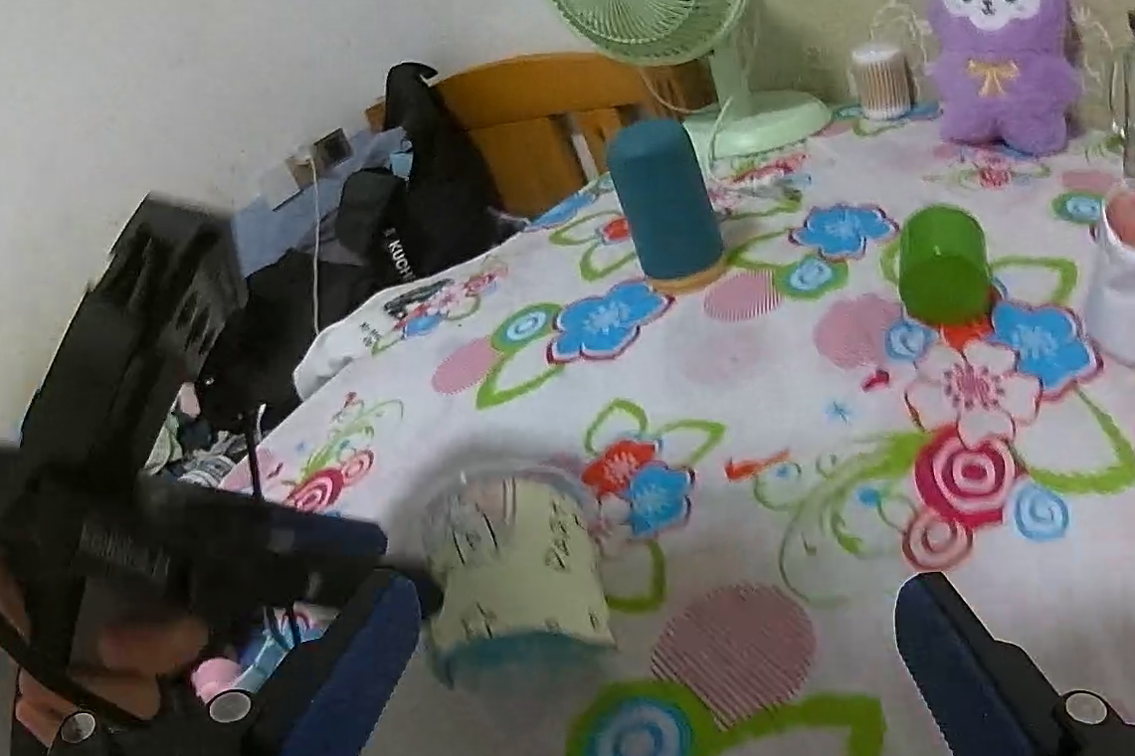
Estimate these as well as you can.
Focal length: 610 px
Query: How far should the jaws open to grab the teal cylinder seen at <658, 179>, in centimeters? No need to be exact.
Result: 5 cm
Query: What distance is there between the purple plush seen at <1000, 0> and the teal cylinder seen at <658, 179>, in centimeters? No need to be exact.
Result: 35 cm
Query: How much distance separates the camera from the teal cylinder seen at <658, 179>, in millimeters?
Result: 354 mm
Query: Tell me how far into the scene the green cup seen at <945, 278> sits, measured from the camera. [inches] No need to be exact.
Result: 11 in
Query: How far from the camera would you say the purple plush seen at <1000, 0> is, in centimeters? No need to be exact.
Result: 36 cm
